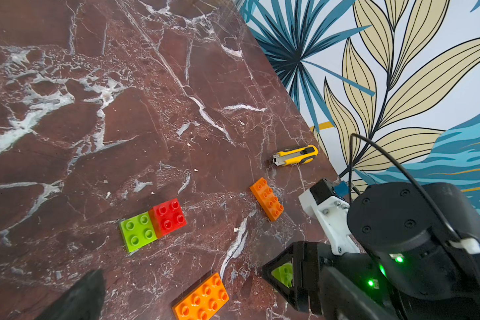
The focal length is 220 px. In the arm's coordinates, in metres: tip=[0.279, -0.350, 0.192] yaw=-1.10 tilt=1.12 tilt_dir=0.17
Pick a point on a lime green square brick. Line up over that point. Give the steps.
Lime green square brick: at (137, 230)
Spot straight below the gripper: (115, 292)
Error right in the picture ≈ 0.009 m
Error up in the picture ≈ 0.055 m
Picture right, in the arm's axes = (cos(yaw), sin(yaw)) = (cos(-1.10), sin(-1.10)) = (0.454, -0.891)
Picture up, in the arm's axes = (-sin(yaw), cos(yaw)) = (0.891, 0.454)
Move = error right × picture right + error up × picture up = 0.009 × (0.454, -0.891) + 0.055 × (0.891, 0.454) = (0.053, 0.017) m
Target = tip + move = (0.279, -0.350) + (0.053, 0.017) = (0.332, -0.333) m
Distance to move = √(0.053² + 0.017²) = 0.056 m
Lined up before moving (within 0.02 m)? 0.056 ≥ 0.02, so no
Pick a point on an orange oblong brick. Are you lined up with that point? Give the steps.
Orange oblong brick: at (268, 200)
Spot straight below the gripper: (115, 292)
Error right in the picture ≈ 0.216 m
Error up in the picture ≈ 0.128 m
Picture right, in the arm's axes = (cos(yaw), sin(yaw)) = (cos(-1.10), sin(-1.10)) = (0.454, -0.891)
Picture up, in the arm's axes = (-sin(yaw), cos(yaw)) = (0.891, 0.454)
Move = error right × picture right + error up × picture up = 0.216 × (0.454, -0.891) + 0.128 × (0.891, 0.454) = (0.212, -0.134) m
Target = tip + move = (0.279, -0.350) + (0.212, -0.134) = (0.491, -0.484) m
Distance to move = √(0.212² + (-0.134)²) = 0.251 m
Lined up (within 0.02 m)? 0.251 ≥ 0.02, so no
